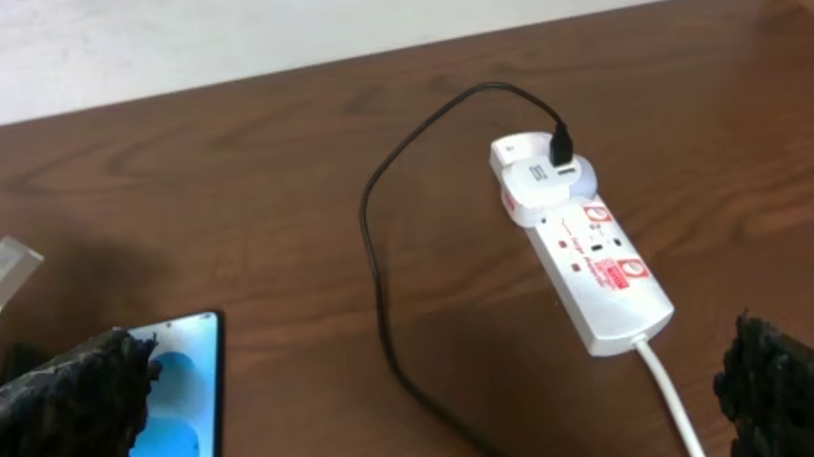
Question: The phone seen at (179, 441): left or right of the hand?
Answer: left

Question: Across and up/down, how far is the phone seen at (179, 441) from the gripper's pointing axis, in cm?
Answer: 15.3 centimeters left, then 23.3 centimeters down

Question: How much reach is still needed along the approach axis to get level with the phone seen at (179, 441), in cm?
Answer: 18.7 centimeters

